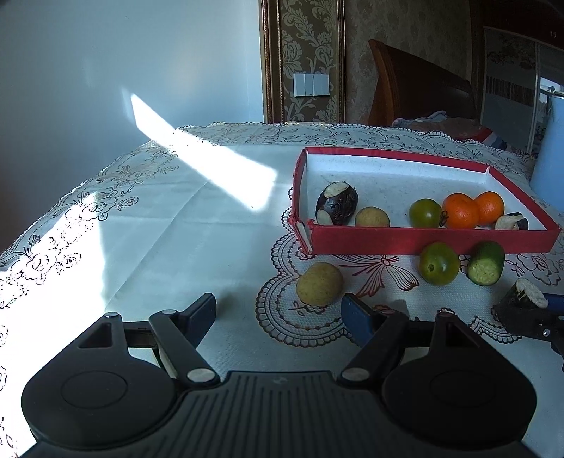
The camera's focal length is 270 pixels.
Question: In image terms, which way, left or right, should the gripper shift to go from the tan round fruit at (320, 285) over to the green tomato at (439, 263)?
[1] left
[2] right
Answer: 2

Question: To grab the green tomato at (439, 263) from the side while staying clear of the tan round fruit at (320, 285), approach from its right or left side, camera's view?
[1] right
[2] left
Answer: 1

